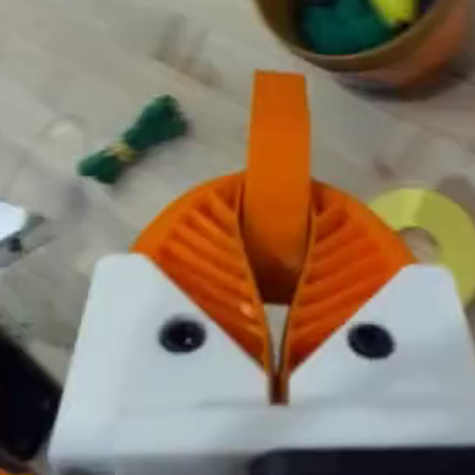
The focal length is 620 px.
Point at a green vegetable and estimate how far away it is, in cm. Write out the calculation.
Location: (134, 139)
Opposite edges: (82, 175), (180, 109)
Span in the image = √((180 - 82)² + (175 - 109)²) = 118 px
Physical span ≈ 10.2 cm
Distance from the camera = focal length × physical span / span in the image = 620 × 10.2 / 118 = 53.6 cm
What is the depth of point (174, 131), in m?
0.524
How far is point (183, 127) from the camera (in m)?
0.528
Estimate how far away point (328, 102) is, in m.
0.483
